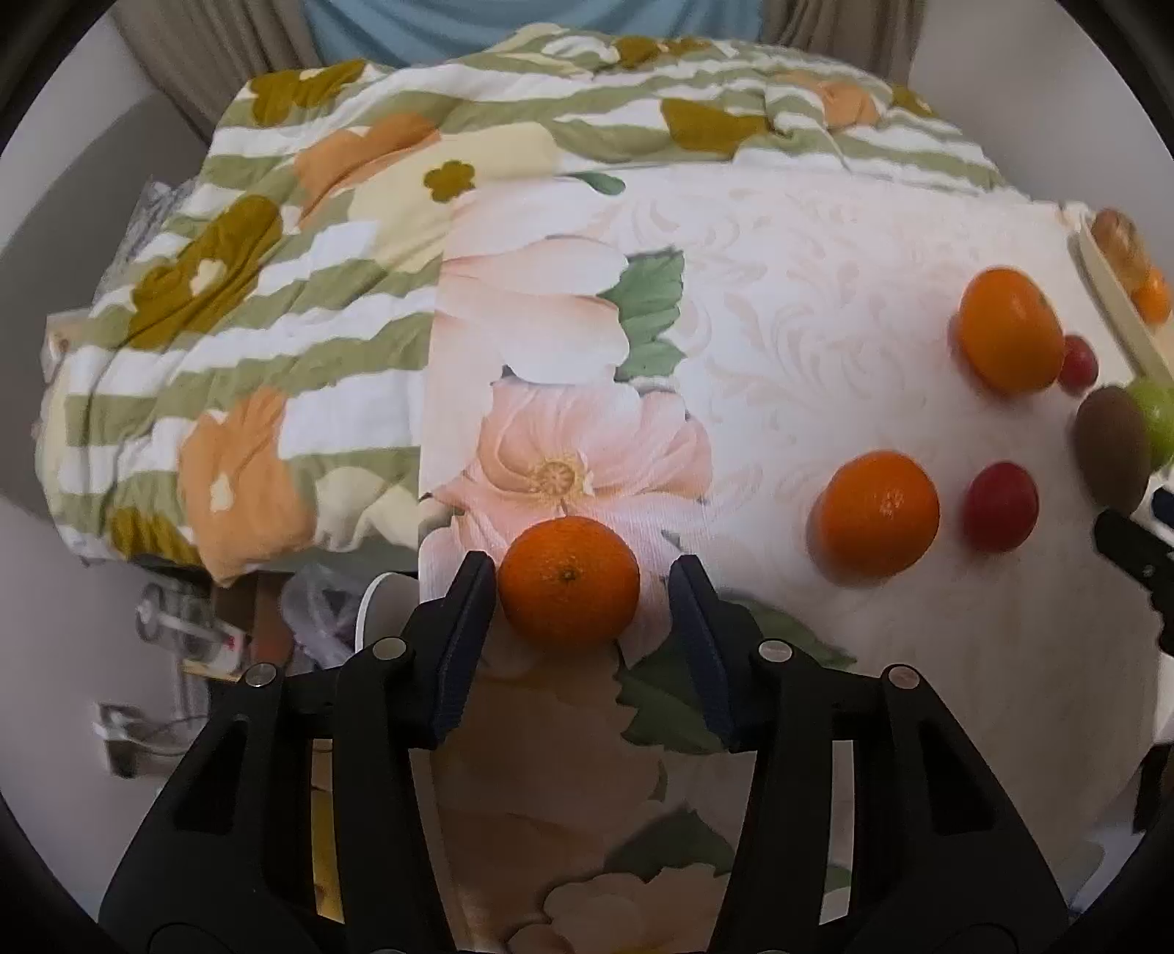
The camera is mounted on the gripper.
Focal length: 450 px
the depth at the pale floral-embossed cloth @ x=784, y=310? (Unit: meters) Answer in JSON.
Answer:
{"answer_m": 0.160}
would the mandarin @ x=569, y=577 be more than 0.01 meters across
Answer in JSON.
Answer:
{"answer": true}
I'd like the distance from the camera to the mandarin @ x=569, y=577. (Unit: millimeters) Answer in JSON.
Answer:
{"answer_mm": 101}
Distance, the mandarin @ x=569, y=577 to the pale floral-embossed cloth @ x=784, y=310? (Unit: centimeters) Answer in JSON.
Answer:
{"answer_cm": 13.2}
